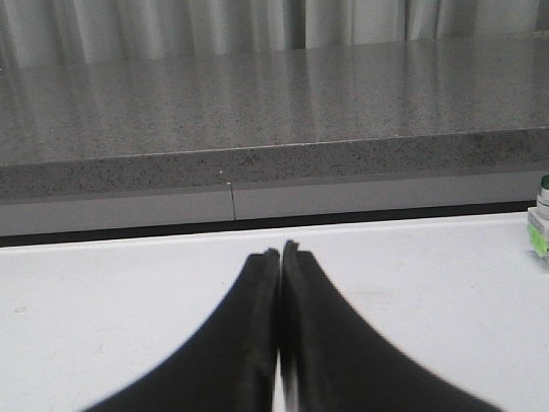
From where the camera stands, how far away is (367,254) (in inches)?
19.21

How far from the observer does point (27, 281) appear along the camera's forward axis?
0.492m

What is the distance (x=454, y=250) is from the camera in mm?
482

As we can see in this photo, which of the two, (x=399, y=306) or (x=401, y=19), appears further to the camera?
(x=401, y=19)

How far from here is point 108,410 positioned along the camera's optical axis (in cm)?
6.2

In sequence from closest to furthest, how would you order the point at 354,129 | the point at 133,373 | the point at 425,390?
the point at 425,390
the point at 133,373
the point at 354,129

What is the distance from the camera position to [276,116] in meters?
0.605

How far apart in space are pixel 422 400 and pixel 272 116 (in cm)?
55.9

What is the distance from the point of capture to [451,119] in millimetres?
534

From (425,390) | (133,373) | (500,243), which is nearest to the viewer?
(425,390)

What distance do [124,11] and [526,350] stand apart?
1.038 m

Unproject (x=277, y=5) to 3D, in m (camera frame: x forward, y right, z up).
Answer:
(1.051, 0.007, 0.433)

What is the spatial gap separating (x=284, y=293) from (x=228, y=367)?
1.62 inches

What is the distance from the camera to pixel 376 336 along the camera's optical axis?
0.268ft

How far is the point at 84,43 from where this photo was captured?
1083 mm

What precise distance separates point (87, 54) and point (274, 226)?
77.0cm

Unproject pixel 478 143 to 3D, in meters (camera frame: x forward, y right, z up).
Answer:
(0.494, 0.204, 0.062)

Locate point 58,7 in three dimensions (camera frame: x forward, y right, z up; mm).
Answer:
(1079, -475, 436)

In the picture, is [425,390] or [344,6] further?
[344,6]

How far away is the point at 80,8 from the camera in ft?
3.434

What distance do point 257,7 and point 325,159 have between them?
700 mm

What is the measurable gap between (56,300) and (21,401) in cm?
11.5

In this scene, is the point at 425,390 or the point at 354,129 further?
the point at 354,129
